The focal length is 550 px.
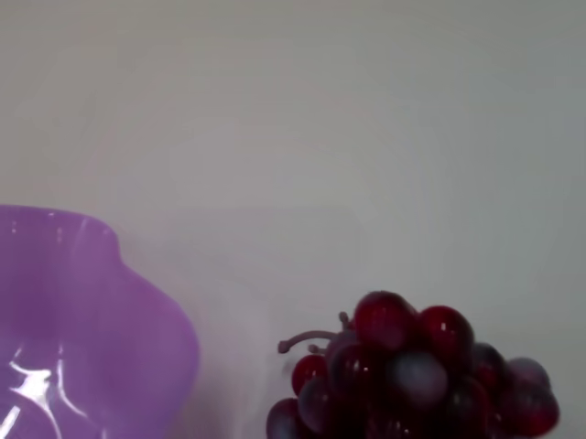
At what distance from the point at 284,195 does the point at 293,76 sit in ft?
0.393

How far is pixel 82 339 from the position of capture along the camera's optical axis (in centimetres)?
24.4

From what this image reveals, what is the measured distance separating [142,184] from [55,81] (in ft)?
0.482

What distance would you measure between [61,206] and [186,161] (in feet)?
0.252

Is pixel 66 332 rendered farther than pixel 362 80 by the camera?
No

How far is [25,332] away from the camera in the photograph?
0.256 metres

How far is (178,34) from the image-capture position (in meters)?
0.450

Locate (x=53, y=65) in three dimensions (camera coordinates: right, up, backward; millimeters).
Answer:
(-191, 121, -435)

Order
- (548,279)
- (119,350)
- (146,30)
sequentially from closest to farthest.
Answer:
1. (119,350)
2. (548,279)
3. (146,30)

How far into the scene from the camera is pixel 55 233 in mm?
241

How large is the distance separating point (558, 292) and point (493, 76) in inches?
6.92

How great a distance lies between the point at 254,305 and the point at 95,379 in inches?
3.00

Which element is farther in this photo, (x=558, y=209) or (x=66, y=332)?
(x=558, y=209)

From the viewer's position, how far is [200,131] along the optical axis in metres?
0.366

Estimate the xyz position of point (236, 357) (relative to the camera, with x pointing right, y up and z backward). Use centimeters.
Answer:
(-2.8, -6.2, -25.1)

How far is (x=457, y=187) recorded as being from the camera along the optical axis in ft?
1.022

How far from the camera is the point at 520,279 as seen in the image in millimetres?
267

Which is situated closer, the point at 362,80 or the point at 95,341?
the point at 95,341

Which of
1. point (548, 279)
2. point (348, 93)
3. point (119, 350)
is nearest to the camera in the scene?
point (119, 350)

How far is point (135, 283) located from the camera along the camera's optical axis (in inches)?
8.67

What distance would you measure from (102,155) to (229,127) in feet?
0.272

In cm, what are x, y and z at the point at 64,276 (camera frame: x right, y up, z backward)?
(-10.2, -2.4, -24.3)

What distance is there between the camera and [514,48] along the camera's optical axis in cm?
39.6
